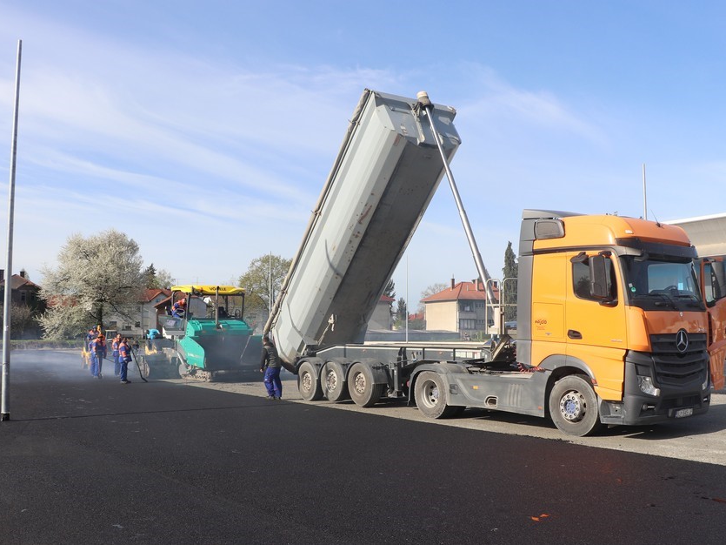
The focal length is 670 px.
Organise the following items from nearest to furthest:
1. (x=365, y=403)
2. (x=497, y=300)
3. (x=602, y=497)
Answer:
(x=602, y=497), (x=497, y=300), (x=365, y=403)

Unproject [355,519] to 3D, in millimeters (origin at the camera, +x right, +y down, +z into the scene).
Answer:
(-62, 1931, 5215)

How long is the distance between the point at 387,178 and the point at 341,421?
4.06 meters

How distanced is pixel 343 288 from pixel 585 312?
4.86 m

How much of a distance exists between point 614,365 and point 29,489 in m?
6.95

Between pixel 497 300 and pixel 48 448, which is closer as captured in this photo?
pixel 48 448

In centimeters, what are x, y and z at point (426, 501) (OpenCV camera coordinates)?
(55, 198, 579)

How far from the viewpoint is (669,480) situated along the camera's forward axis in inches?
261

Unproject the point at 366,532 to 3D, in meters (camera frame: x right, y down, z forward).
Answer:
(0.02, 1.90, 4.88)

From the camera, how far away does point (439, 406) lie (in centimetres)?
1127

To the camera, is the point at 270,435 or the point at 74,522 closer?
the point at 74,522

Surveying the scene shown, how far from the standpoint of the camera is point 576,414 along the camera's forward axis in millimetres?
9240

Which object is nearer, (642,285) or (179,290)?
(642,285)

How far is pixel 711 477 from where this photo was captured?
22.1 ft

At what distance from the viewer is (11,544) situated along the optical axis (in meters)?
4.59

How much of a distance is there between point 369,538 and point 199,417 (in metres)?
7.12

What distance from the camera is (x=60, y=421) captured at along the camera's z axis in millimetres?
10845

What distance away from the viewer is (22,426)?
10.3 metres

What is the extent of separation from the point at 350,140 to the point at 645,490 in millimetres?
7331

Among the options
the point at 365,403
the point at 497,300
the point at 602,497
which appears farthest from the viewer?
the point at 365,403

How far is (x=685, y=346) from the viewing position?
912cm

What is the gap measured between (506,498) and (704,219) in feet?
113

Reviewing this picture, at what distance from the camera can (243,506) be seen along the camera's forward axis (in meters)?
5.57
